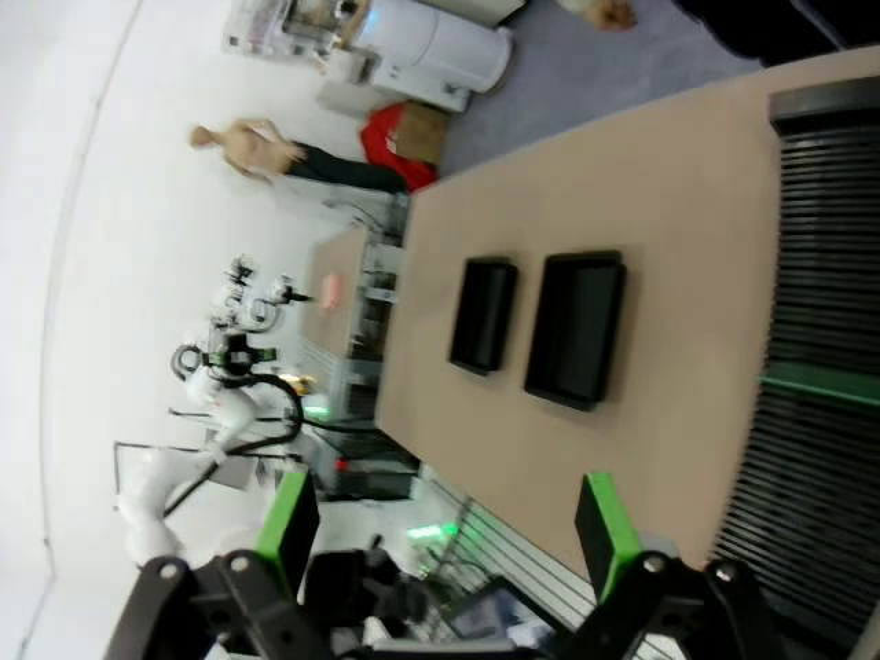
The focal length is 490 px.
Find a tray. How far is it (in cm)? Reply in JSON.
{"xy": [582, 288], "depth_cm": 62.2}
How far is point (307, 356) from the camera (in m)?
2.682
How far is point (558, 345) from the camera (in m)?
0.650
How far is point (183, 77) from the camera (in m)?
2.958
